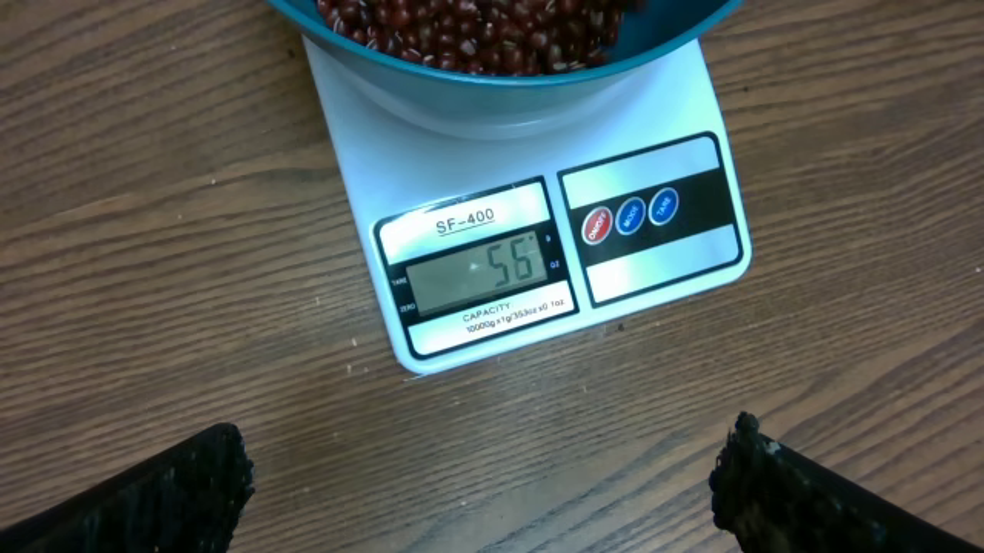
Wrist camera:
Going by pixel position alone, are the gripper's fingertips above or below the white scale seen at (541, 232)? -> The gripper's fingertips appear below the white scale seen at (541, 232) in the 2D image.
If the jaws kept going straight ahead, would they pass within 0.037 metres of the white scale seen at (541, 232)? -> Yes
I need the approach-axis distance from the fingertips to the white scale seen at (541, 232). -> To be level with the white scale seen at (541, 232), the gripper must still advance 11 centimetres.
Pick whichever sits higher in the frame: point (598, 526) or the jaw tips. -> In the frame, the jaw tips appear higher than point (598, 526).
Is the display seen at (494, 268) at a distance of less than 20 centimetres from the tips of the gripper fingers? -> Yes
